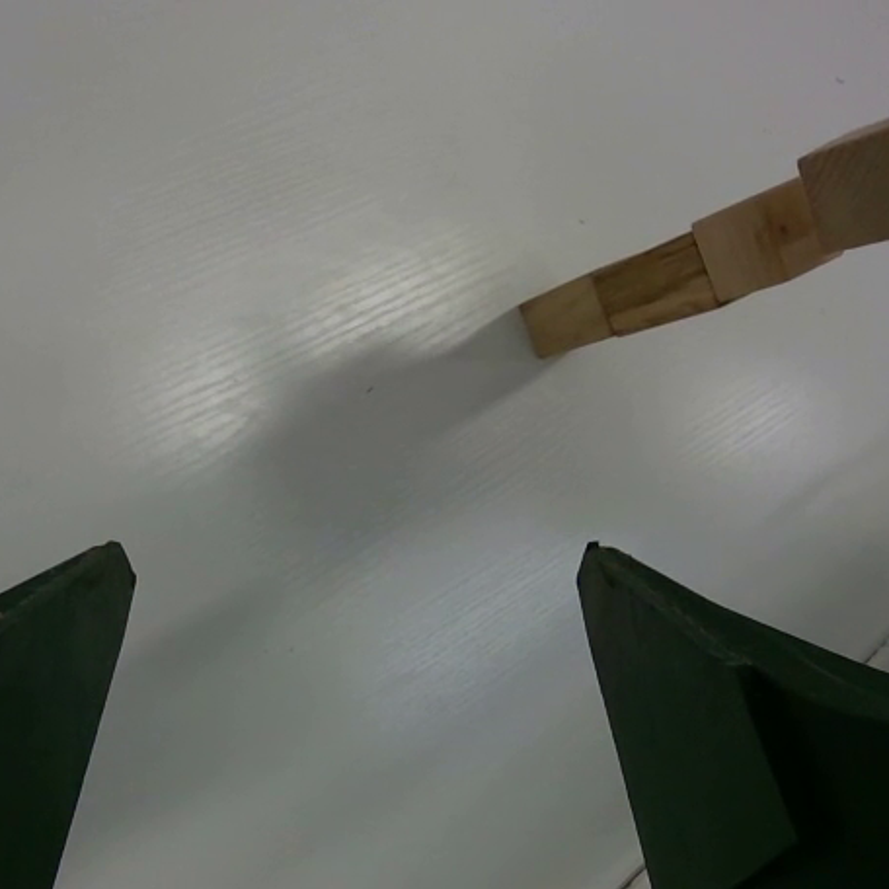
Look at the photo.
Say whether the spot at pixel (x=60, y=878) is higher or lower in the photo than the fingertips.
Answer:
Lower
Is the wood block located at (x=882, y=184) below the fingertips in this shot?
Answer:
No
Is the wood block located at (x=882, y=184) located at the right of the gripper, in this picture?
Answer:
Yes
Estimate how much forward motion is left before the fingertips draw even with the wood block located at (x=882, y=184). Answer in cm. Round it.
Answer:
Approx. 11 cm
